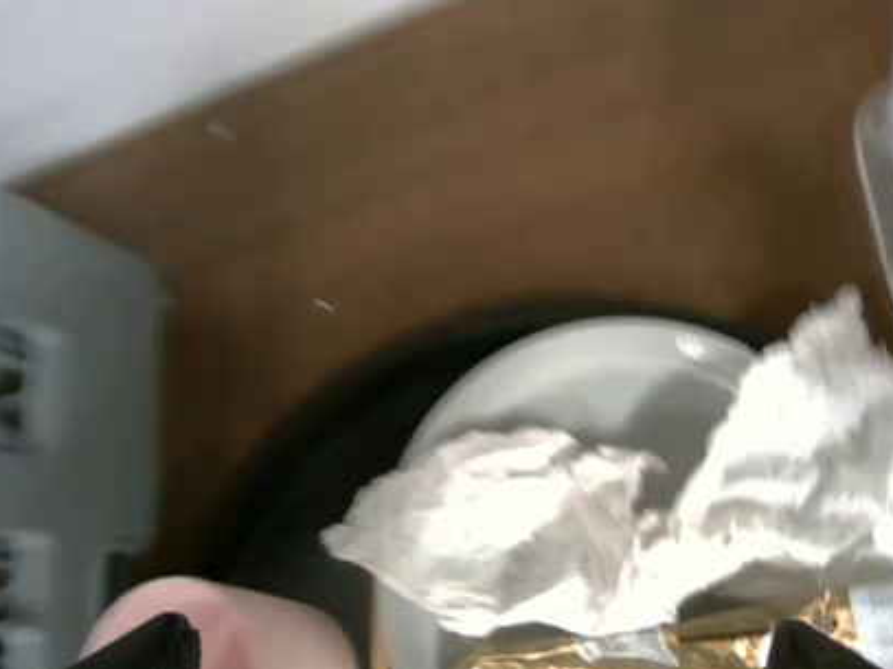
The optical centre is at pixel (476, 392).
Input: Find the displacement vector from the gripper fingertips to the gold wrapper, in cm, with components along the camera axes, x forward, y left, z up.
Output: (12.8, -7.0, -4.8)
